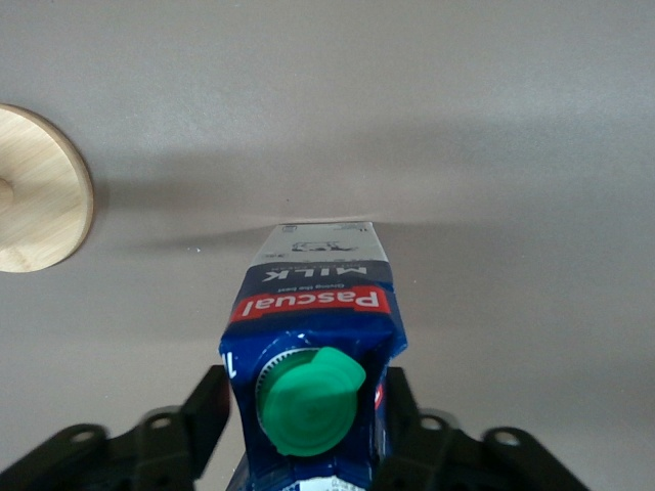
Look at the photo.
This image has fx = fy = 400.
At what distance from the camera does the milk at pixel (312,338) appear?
roughly 12.8 cm
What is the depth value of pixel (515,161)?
roughly 29.7 cm
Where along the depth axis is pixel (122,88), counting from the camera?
roughly 28.1 cm
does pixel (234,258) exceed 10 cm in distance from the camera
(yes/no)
yes
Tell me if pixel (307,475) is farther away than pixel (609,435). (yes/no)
no
